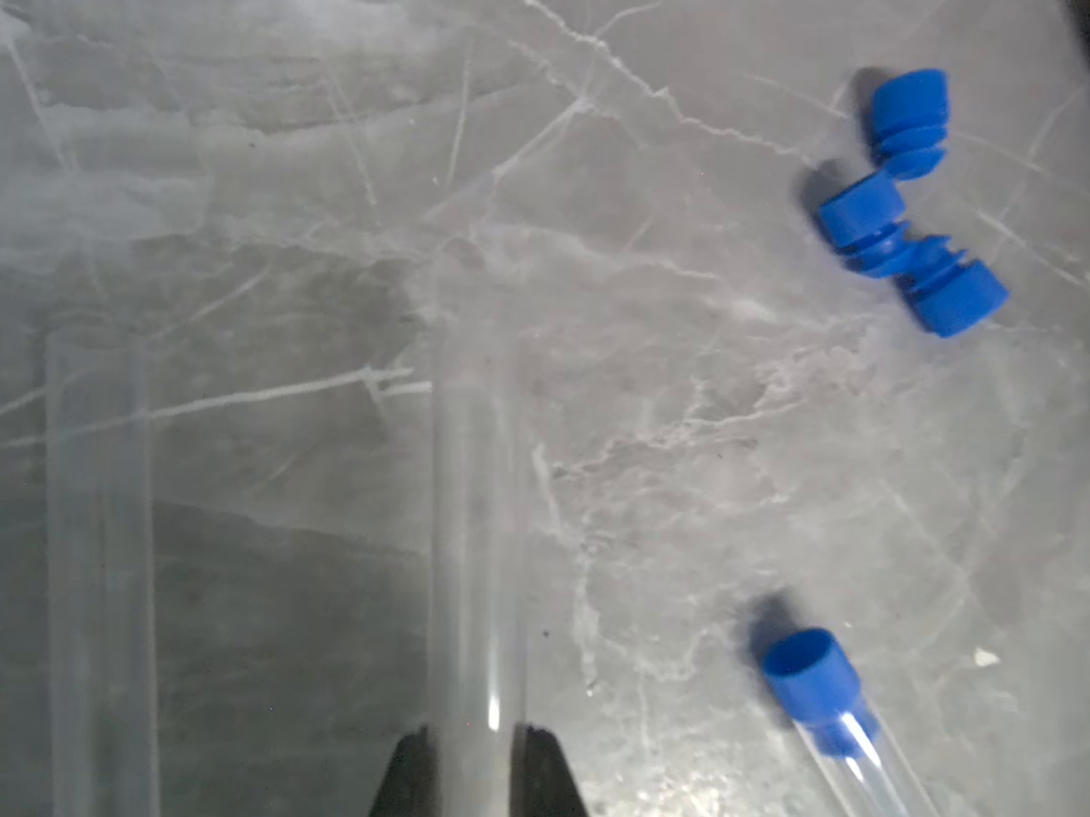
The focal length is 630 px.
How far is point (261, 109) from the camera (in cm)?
12.9
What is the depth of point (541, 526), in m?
0.13
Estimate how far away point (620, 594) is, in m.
0.13
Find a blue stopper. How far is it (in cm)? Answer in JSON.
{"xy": [814, 679], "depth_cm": 12.0}
